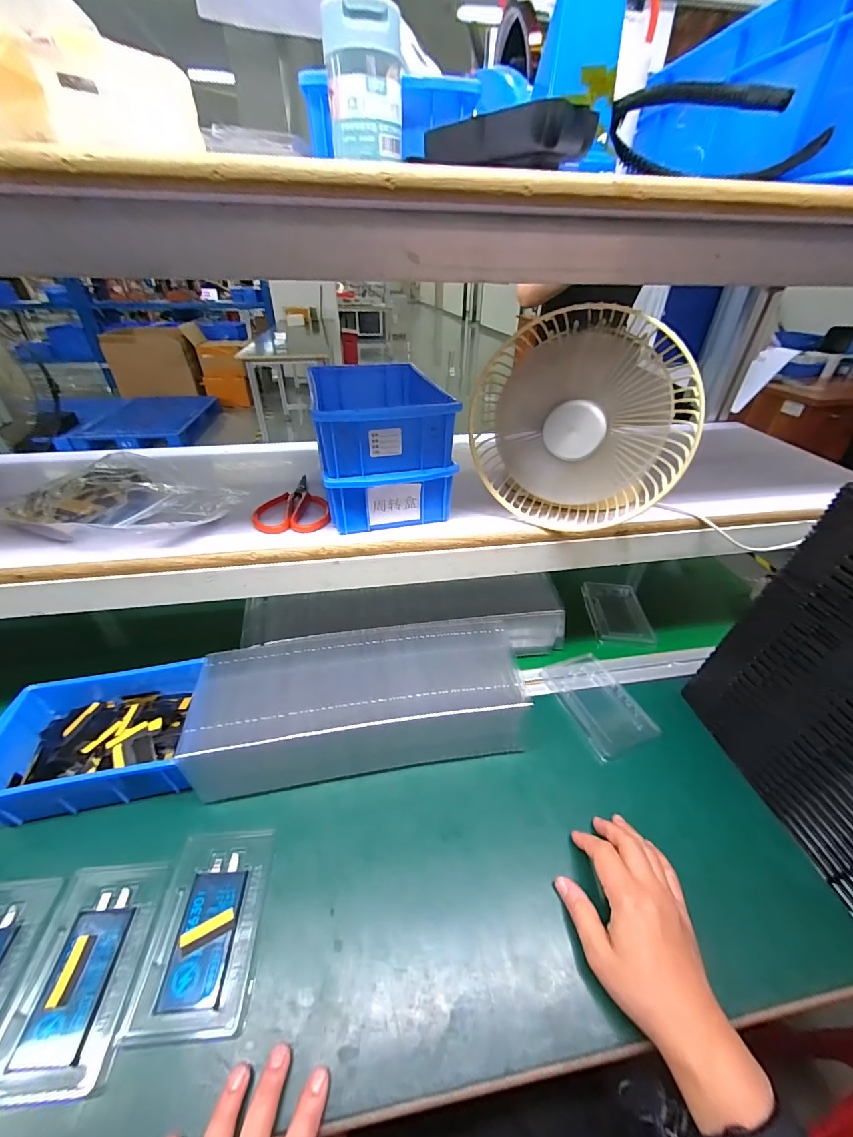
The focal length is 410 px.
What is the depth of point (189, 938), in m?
0.336
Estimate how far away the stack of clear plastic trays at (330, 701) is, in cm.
46.7
